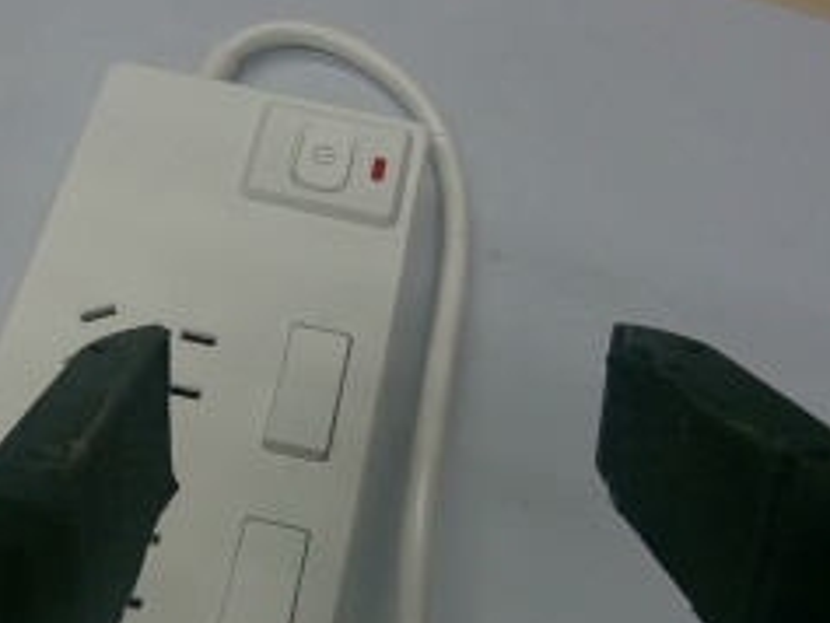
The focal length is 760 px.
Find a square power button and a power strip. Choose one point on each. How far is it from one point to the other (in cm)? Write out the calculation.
Square power button: at (330, 162), depth ≈ 18.4 cm
Power strip: at (229, 236), depth ≈ 17.8 cm
Offset in the image plane ≈ 3.0 cm
Depth offset = 18.4 - 17.8 = 0.6 cm
Straight-line distance = √(offset in the image plane² + depth offset²) = √(3.0² + 0.6²) = 3.1 cm
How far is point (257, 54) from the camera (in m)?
0.23
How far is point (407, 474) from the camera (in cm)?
18.4
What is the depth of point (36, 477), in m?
0.07
